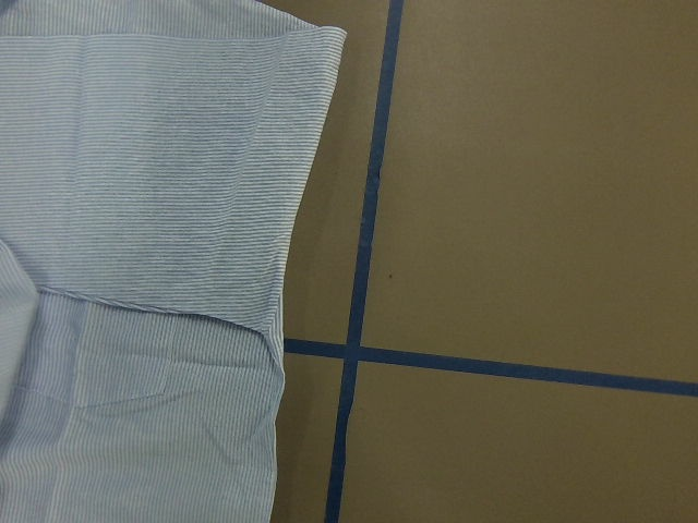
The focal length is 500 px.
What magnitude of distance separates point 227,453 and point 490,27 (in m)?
0.363

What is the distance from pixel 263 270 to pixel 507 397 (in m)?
0.196

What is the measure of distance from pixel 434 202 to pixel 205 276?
171mm

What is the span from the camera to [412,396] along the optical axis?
1.170ft

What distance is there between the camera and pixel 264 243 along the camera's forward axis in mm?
352

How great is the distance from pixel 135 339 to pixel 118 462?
0.271ft

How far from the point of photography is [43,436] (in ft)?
1.090

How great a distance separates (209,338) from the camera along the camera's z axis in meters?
0.350

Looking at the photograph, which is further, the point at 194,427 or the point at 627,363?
the point at 627,363

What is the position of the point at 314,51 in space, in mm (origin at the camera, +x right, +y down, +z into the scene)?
(-26, -150, 362)

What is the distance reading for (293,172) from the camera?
14.10 inches

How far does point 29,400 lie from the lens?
33.5 cm

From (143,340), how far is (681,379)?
388mm

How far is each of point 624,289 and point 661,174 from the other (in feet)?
0.303

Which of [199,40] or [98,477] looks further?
[199,40]

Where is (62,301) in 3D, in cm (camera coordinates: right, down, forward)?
(-19.6, 2.8, 34.3)

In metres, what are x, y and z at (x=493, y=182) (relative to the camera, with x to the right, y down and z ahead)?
(0.105, -0.057, 0.371)

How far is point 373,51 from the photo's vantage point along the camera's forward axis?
1.222 feet

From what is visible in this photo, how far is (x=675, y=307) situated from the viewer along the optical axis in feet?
1.226

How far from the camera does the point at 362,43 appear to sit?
1.222ft
